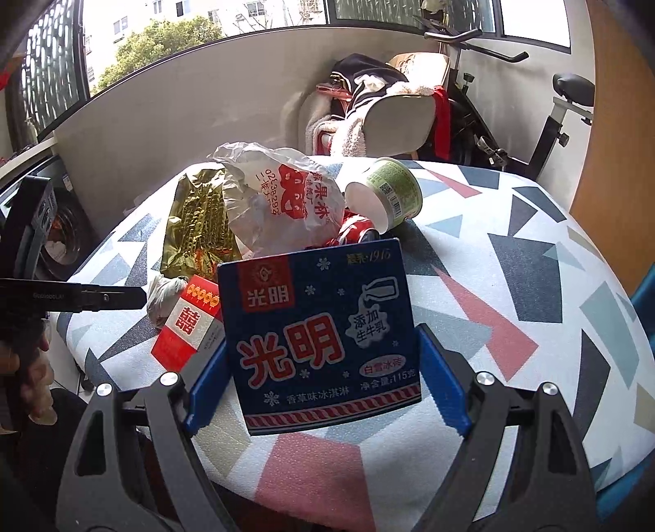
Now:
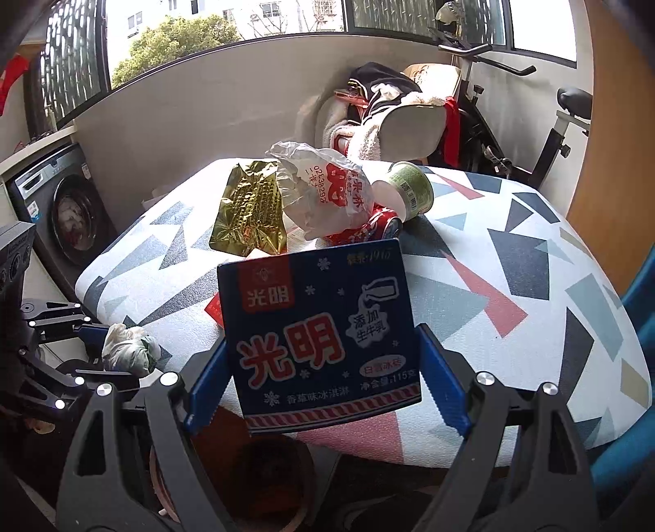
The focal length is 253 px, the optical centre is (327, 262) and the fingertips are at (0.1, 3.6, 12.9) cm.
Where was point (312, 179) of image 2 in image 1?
[263, 186]
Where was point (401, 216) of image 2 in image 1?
[381, 225]
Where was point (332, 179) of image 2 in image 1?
[286, 184]
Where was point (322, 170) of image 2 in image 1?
[275, 173]
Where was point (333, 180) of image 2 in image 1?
[288, 185]
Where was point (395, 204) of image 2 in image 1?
[375, 209]
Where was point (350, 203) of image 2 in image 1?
[311, 214]
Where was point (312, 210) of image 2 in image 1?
[261, 224]
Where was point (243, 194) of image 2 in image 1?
[192, 210]
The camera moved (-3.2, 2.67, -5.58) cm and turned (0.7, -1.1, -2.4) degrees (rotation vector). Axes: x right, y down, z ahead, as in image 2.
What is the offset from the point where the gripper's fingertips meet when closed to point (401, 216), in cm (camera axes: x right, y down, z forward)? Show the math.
In image 1: (381, 225)
Lens distortion: too large to triangulate
Estimated depth ≈ 32.6 cm
Right of the camera ≈ 9.9 cm
Down from the camera ≈ -6.2 cm
Offset = (right, down, depth) - fingertips = (9.9, -6.2, 32.6) - (0.1, 3.6, 12.9) = (9.8, -9.8, 19.7) cm
Between the fingers? no
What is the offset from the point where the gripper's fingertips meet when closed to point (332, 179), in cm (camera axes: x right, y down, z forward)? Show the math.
In image 1: (286, 184)
Lens distortion: small
Corrected for the turn = (286, 184) rotated by (-0.7, 1.1, 2.4) degrees = (294, 186)
Disparity in x = 294 - 332 = -38 px
Pixels from centre = 294 - 327 = -33 px
Depth = (focal length × move right - pixels from centre × move ahead) / disparity = (253 × (-3.2) - (-33) × (-5.58)) / (-38) = (-809.6 - 184.14) / (-38) = -993.74 / (-38) = 26.2 cm
Right of the camera ≈ 0.5 cm
Down from the camera ≈ -9.0 cm
Offset = (right, down, depth) - fingertips = (0.5, -9.0, 26.2) - (0.1, 3.6, 12.9) = (0.4, -12.6, 13.3) cm
Between the fingers? no
